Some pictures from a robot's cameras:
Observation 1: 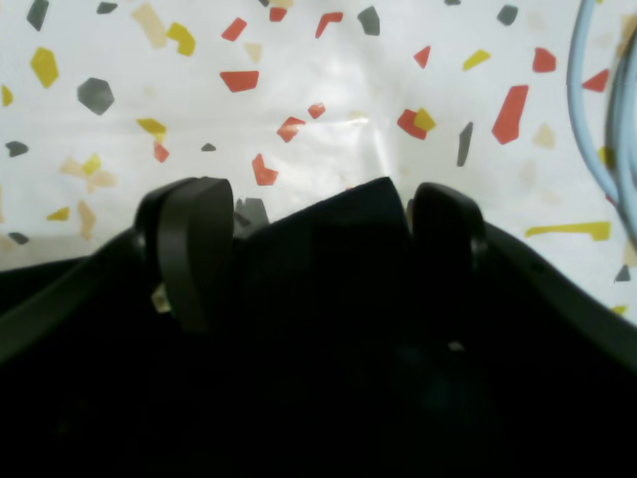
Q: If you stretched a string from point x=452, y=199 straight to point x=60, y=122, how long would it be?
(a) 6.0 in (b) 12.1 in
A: a
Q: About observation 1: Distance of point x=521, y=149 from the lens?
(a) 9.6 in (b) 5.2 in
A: b
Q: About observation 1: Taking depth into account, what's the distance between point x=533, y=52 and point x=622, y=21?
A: 1.2 in
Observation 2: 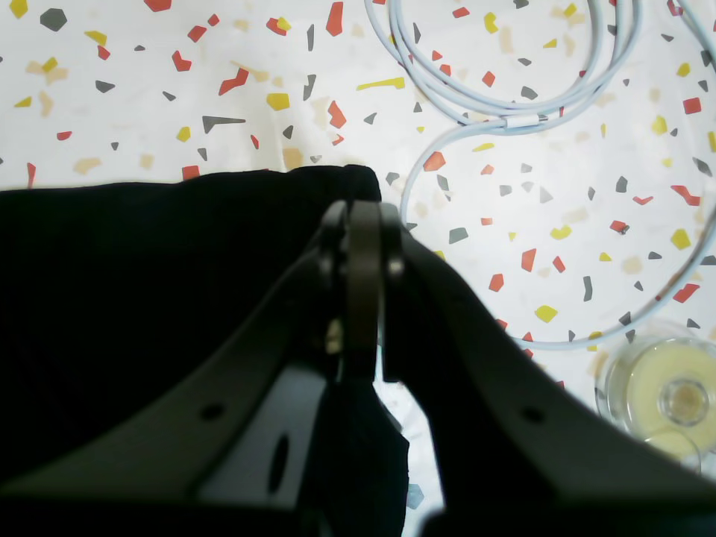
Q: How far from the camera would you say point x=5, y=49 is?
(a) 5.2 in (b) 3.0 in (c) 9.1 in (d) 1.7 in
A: c
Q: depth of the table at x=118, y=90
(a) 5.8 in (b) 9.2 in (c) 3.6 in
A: b
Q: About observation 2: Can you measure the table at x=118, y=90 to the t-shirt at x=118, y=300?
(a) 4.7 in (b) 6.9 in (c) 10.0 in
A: a
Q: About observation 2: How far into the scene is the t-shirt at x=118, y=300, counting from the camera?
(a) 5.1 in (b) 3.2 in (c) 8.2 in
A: c
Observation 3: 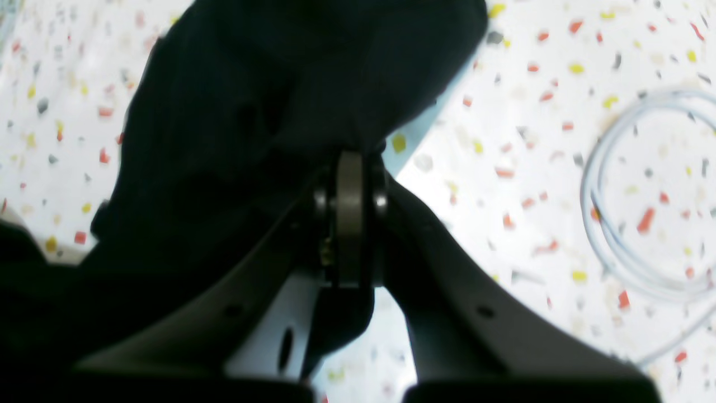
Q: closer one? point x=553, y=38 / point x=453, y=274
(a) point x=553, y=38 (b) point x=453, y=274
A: b
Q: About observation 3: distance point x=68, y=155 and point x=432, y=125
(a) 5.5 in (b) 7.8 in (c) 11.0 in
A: c
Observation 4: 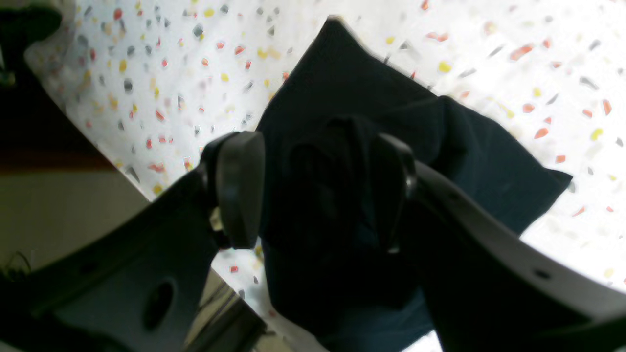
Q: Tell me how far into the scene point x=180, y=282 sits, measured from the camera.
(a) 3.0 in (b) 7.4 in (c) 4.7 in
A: a
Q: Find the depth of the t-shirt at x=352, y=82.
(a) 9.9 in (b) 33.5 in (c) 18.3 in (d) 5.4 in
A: a
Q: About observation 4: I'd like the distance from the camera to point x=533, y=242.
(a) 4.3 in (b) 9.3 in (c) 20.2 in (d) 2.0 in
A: b
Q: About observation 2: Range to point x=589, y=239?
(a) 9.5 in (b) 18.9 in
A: a
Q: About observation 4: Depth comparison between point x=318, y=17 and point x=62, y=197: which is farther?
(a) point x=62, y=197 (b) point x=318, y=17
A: a
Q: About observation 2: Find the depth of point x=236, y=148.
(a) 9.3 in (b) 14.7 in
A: a
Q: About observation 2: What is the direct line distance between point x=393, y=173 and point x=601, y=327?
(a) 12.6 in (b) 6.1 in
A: b
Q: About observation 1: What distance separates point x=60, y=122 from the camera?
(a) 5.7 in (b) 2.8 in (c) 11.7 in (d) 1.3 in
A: a
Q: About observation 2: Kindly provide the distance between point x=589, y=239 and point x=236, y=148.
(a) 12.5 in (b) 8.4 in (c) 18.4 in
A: b
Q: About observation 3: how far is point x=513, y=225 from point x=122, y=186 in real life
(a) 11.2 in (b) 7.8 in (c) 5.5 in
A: a
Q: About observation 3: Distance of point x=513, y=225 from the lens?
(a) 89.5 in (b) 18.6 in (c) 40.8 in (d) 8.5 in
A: d
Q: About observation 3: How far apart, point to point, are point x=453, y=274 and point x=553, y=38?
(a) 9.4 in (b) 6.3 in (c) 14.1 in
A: a
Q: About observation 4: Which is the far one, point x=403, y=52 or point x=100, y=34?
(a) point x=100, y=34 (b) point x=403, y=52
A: a
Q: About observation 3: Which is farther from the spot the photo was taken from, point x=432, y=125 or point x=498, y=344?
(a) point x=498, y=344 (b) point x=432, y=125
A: b
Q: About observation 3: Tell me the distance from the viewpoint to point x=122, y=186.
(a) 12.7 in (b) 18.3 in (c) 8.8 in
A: c
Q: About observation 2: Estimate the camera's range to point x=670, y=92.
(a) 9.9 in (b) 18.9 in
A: a
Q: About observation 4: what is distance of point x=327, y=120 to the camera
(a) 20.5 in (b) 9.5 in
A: b
